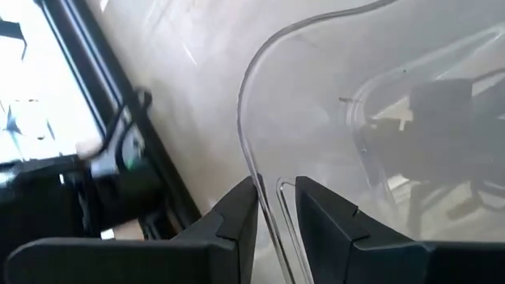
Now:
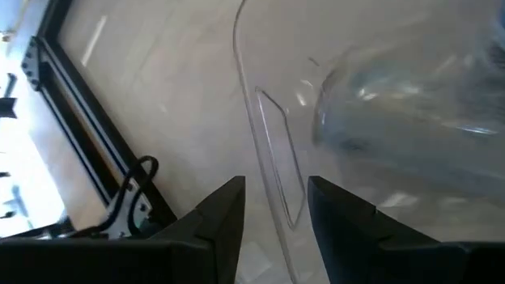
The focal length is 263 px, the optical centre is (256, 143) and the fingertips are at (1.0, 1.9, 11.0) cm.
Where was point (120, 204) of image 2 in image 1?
[112, 134]
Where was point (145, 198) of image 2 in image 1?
[138, 132]
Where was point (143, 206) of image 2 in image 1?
[136, 142]
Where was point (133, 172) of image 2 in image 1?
[127, 101]
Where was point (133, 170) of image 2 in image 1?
[127, 98]
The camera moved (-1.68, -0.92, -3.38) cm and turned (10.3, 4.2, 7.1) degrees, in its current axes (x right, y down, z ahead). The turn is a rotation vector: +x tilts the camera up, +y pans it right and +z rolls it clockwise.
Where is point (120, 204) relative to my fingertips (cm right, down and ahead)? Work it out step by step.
Same point in image 1: (112, 134)
Lens distortion: small
Without the rotation = (112, 134) rotated by (-10.3, -4.2, -7.1) degrees = (86, 202)
Shift in x = 86 - 120 = -34 px
Pixels from centre = 86 - 256 = -170 px
Depth = (focal length * move right - pixels from centre * move ahead) / shift = (263 * (-1.68) - (-170) * (-3.38)) / (-34) = (-441.84 - 574.6) / (-34) = -1016.44 / (-34) = 29.9 cm
Right of the camera ≈ -15.6 cm
Down from the camera ≈ 7.0 cm
From the fingertips = (right, down, depth) - fingertips = (-15.6, 7.0, 29.9) - (1.0, 1.9, 11.0) = (-16.6, 5.1, 18.9) cm
Between the fingers? no
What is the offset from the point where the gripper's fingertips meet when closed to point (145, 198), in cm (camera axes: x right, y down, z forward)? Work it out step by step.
Same point in image 1: (138, 132)
Lens distortion: small
Without the rotation = (138, 132) rotated by (-10.3, -4.2, -7.1) degrees = (115, 197)
Shift in x = 115 - 145 = -30 px
Pixels from centre = 115 - 256 = -141 px
Depth = (focal length * move right - pixels from centre * move ahead) / shift = (263 * (-1.68) - (-141) * (-3.38)) / (-30) = (-441.84 - 476.58) / (-30) = -918.42 / (-30) = 30.6 cm
Right of the camera ≈ -13.1 cm
Down from the camera ≈ 6.5 cm
From the fingertips = (right, down, depth) - fingertips = (-13.1, 6.5, 30.6) - (1.0, 1.9, 11.0) = (-14.1, 4.6, 19.6) cm
Between the fingers? no
